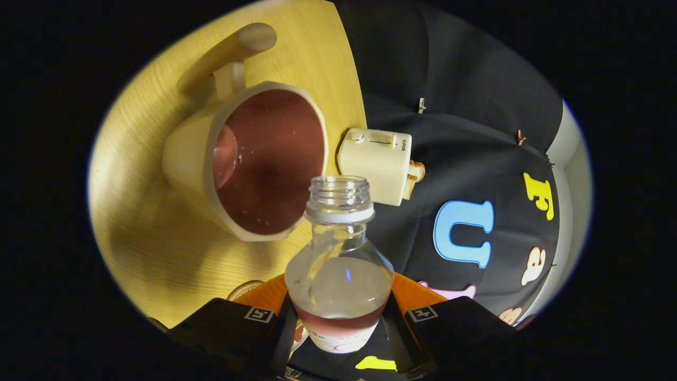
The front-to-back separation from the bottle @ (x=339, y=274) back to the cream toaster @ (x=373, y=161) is 26.2 centimeters.
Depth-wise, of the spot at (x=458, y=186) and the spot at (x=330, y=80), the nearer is the spot at (x=330, y=80).
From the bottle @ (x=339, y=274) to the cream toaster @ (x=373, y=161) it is 29.8 centimeters.
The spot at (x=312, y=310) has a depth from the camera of 7.5 centimeters.
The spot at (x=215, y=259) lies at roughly 13.7 centimeters from the camera.
